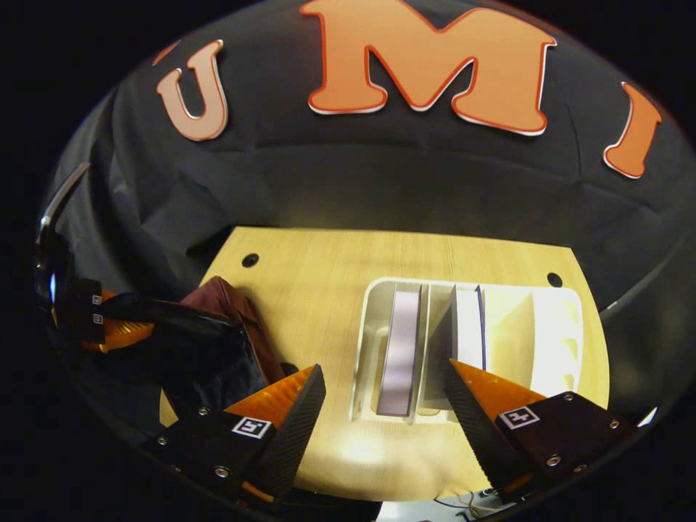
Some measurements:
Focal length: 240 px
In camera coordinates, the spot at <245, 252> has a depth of 64 cm.
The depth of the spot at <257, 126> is 34 cm.
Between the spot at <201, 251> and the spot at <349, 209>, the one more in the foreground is the spot at <349, 209>.
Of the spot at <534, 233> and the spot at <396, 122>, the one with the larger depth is the spot at <534, 233>.
